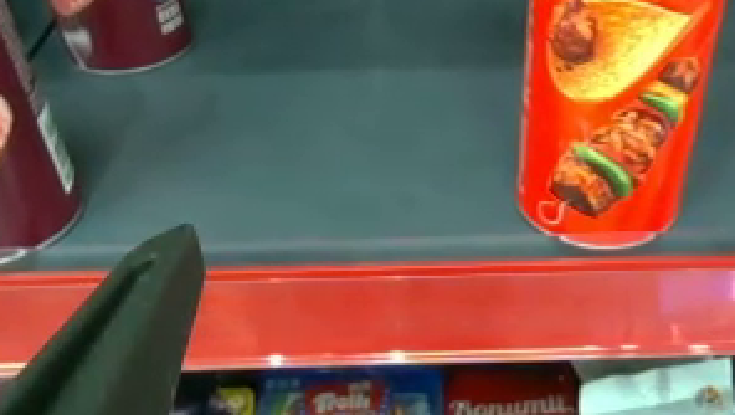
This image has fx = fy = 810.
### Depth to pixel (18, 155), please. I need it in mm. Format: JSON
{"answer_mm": 308}

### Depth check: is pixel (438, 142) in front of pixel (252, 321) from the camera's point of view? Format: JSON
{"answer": false}

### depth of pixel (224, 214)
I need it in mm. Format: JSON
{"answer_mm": 330}

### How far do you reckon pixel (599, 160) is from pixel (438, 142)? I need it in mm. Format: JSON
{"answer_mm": 99}

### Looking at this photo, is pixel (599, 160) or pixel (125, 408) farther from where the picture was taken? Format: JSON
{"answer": "pixel (599, 160)"}

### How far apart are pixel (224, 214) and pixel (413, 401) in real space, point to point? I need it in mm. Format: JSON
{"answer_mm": 416}

